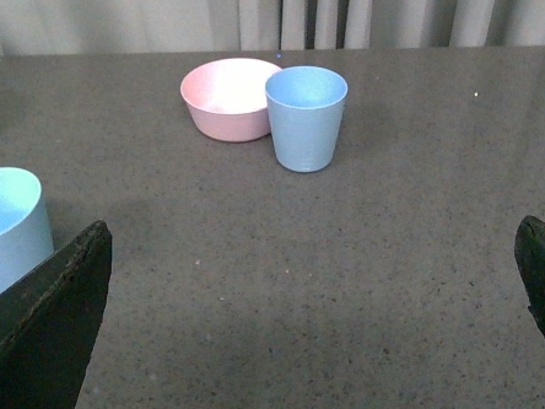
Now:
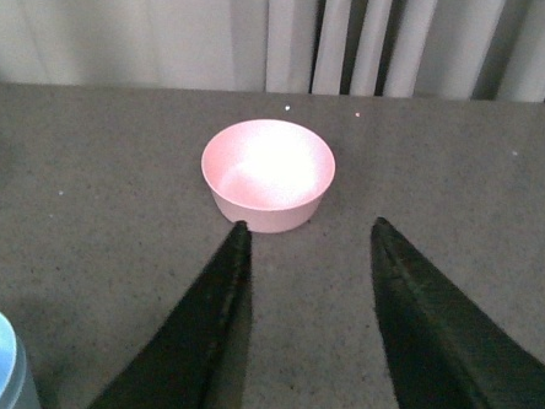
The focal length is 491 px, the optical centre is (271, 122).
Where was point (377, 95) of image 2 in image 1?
[338, 48]
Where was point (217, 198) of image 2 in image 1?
[193, 112]
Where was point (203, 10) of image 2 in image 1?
out of view
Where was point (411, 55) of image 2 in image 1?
[362, 9]
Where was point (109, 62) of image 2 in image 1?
[105, 32]
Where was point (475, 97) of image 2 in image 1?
[426, 49]
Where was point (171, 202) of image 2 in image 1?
[158, 127]
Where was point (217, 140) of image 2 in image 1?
[193, 74]
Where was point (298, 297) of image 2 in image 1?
[261, 182]
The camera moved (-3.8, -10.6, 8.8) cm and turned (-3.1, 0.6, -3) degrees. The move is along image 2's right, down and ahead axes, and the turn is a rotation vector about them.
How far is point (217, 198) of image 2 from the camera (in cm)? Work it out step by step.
In image 1: (193, 112)
Lens distortion: small
Corrected for the turn = (193, 112) rotated by (3.1, -0.6, 3) degrees = (189, 81)
Parallax in y = 81 - 198 = -117 px
Pixels from centre = 81 - 122 = -41 px
Depth = (focal length * move down - pixels from centre * move ahead) / parallax = (491 * (-10.6) - (-41) * 8.8) / (-117) = (-5204.6 - (-360.8)) / (-117) = -4843.8 / (-117) = 41.4 cm
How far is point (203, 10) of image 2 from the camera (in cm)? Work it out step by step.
In image 1: out of view, so can't triangulate
Depth ~ 55.2 cm
